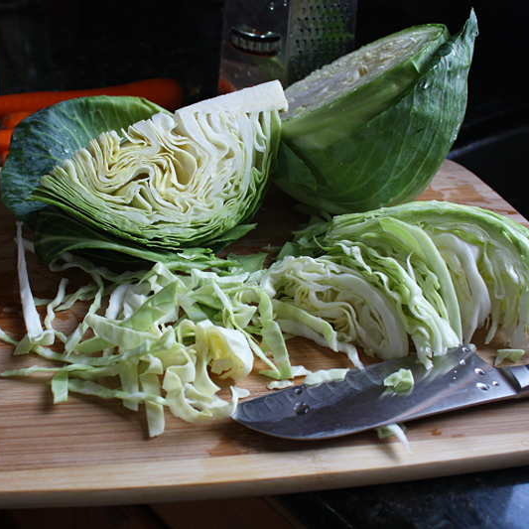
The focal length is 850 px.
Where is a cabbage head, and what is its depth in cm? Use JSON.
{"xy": [376, 120], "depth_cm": 42.7}
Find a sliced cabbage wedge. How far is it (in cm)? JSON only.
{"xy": [176, 173], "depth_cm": 45.1}
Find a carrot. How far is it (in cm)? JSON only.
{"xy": [47, 99], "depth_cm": 59.2}
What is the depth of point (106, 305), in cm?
41.3
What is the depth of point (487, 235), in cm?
39.8
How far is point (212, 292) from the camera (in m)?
0.402
